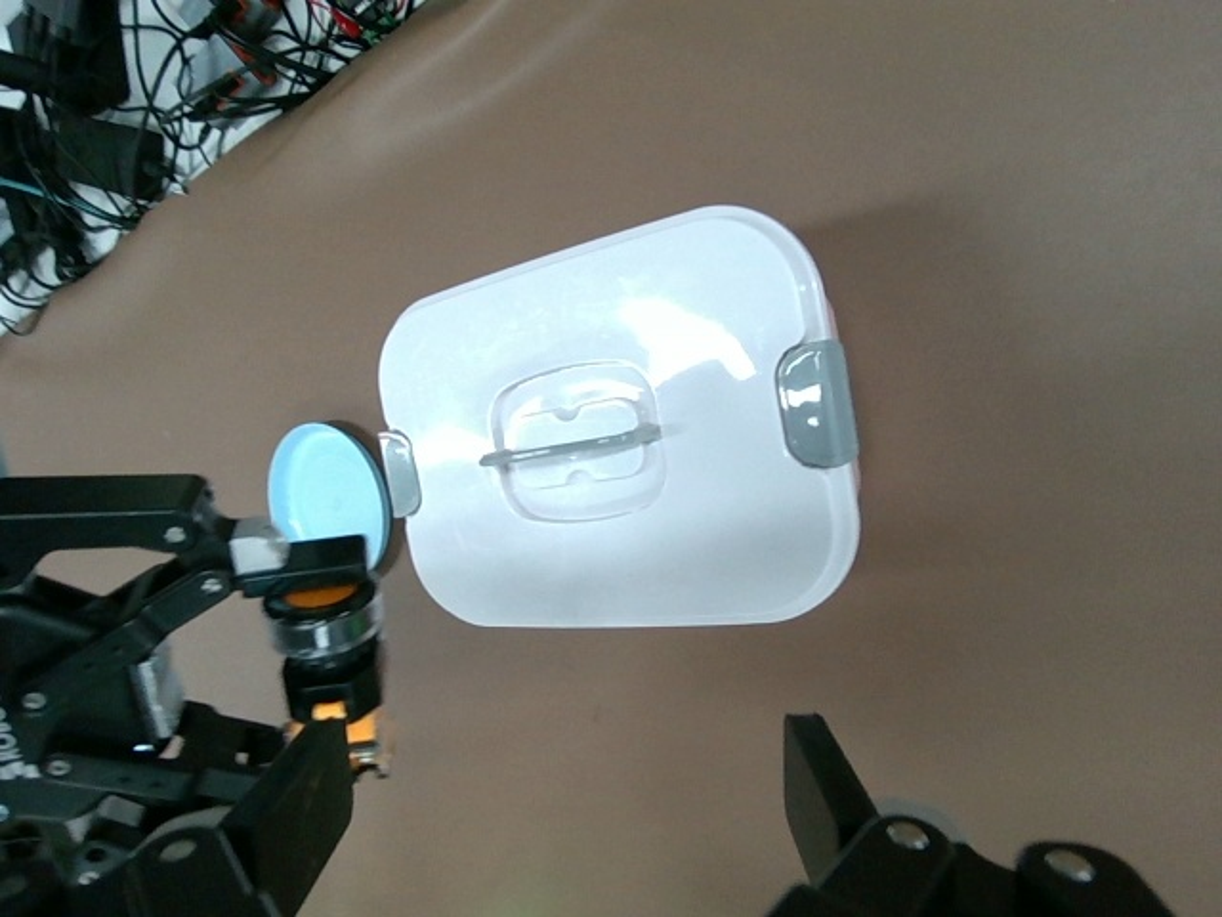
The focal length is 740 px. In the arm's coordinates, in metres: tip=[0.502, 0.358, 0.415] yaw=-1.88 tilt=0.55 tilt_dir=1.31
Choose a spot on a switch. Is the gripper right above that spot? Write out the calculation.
Switch: pixel (331, 640)
Spot straight below the gripper: (855, 507)
Offset right in the image ≈ -0.188 m
Offset up in the image ≈ -0.045 m
Image right, in the arm's axes = (cos(yaw), sin(yaw)) = (cos(-1.88), sin(-1.88)) = (-0.304, -0.953)
Image up, in the arm's axes = (-sin(yaw), cos(yaw)) = (0.953, -0.304)
Move = offset right × image right + offset up × image up = -0.188 × (-0.304, -0.953) + (-0.045) × (0.953, -0.304) = (0.014, 0.193) m
Goal = tip + move = (0.502, 0.358) + (0.014, 0.193) = (0.516, 0.551) m
Length of the move = √(0.014² + 0.193²) = 0.194 m
Lined up (within 0.02 m)? 0.194 ≥ 0.02, so no
